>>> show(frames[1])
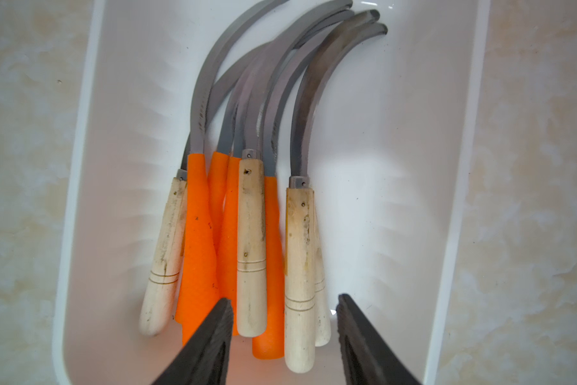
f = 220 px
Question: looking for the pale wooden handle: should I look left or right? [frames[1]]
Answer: left

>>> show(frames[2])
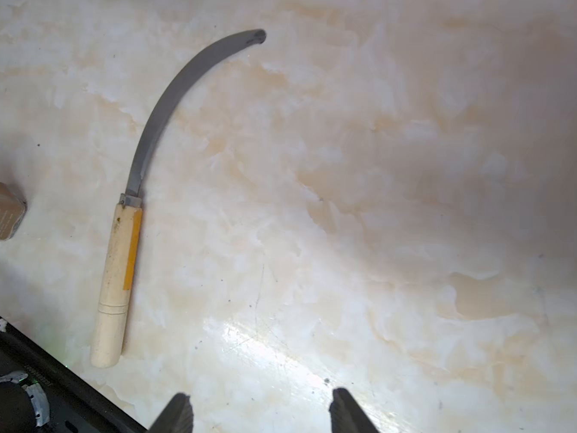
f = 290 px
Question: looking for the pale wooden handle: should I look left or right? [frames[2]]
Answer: left

